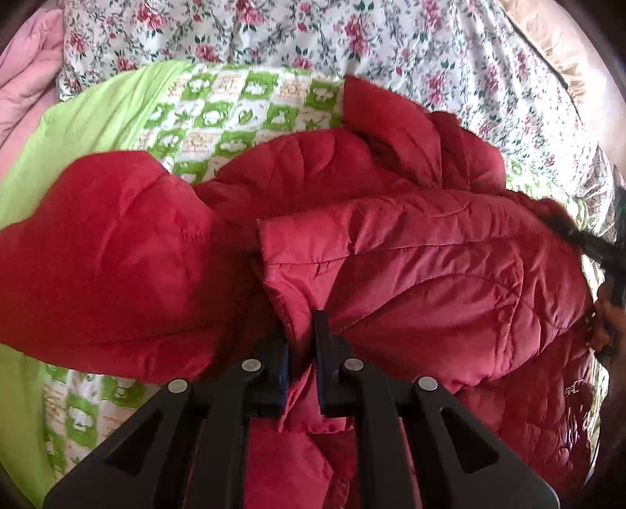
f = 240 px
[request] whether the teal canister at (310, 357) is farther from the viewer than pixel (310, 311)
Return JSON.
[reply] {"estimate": null}
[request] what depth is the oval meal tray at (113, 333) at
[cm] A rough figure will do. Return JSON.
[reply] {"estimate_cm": null}
[request] What's the range from the camera to the green checked blanket at (234, 117) in cm? A rough figure will do. Return JSON.
[reply] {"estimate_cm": 25}
[request] For the log: distance between pixel (259, 66) and pixel (283, 250) in cm? A rough figure will do. Return JSON.
[reply] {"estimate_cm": 31}
[request] Measure how far pixel (286, 251) and pixel (319, 228) are from each other. [cm] A rough figure will do. Return JSON.
[reply] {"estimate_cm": 2}
